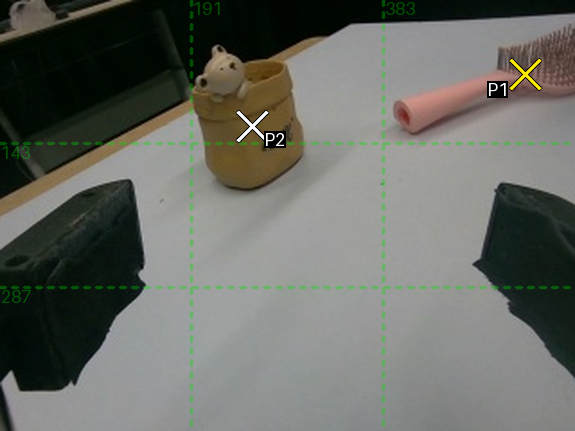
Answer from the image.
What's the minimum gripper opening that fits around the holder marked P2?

7 cm

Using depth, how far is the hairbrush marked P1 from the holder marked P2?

24 cm

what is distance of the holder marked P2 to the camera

28 cm

